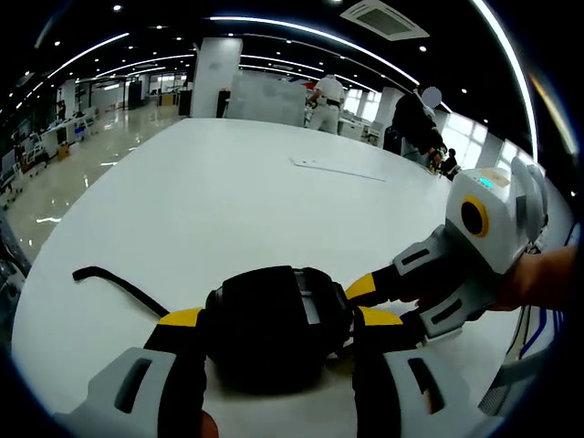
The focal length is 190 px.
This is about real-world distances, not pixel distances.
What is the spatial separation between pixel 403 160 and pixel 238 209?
48.21 inches

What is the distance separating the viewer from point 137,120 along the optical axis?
3.221 metres

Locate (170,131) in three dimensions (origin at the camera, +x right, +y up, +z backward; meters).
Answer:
(-0.435, 0.331, -0.557)

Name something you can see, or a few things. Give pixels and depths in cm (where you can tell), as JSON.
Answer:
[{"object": "black tape measure", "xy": [269, 350], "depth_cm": 7.1}, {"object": "black strap", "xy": [120, 281]}, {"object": "white table", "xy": [229, 182], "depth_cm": 32.4}]

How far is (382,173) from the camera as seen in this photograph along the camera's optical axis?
60.6 cm

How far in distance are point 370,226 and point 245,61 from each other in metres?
6.654

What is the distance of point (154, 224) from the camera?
0.675 ft

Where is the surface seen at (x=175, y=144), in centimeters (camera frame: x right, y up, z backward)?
(-32.0, 21.8, -44.8)

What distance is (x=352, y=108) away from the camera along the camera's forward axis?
5344mm

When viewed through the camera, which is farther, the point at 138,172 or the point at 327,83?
the point at 327,83

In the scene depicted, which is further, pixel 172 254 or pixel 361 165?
pixel 361 165

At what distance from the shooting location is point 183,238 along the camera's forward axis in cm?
20.2

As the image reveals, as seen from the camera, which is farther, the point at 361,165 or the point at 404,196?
the point at 361,165

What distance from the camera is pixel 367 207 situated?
36.1 cm

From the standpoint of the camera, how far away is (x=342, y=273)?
211 mm

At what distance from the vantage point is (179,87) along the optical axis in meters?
3.659

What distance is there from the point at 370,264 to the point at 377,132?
4891 millimetres

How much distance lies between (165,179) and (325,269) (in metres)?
0.307
